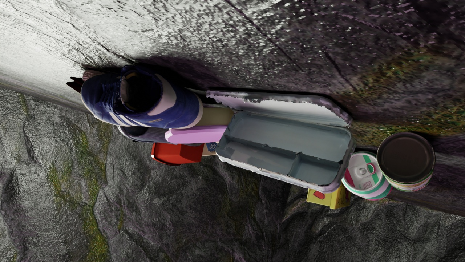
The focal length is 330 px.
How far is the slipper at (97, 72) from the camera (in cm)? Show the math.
Edges: (82, 78), (202, 93)
True size across the line of sight ~ 22.4 cm
Apparent size = sqrt((202 - 82)**2 + (93 - 78)**2) = 121 px
Depth = focal length * true size / apparent size = 330 * 22.4 / 121 = 61.1 cm
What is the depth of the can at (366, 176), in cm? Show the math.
Edges: (342, 182), (388, 182)
True size across the line of sight ~ 9.8 cm
Apparent size = 388 - 342 = 46 px
Depth = focal length * true size / apparent size = 330 * 9.8 / 46 = 70.3 cm
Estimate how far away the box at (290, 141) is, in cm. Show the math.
Edges: (206, 95), (351, 133)
True size across the line of sight ~ 20.9 cm
Apparent size = sqrt((351 - 206)**2 + (133 - 95)**2) = 150 px
Depth = focal length * true size / apparent size = 330 * 20.9 / 150 = 46.0 cm
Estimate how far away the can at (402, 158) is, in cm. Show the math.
Edges: (406, 132), (406, 191)
True size across the line of sight ~ 8.2 cm
Apparent size = 191 - 132 = 59 px
Depth = focal length * true size / apparent size = 330 * 8.2 / 59 = 45.9 cm
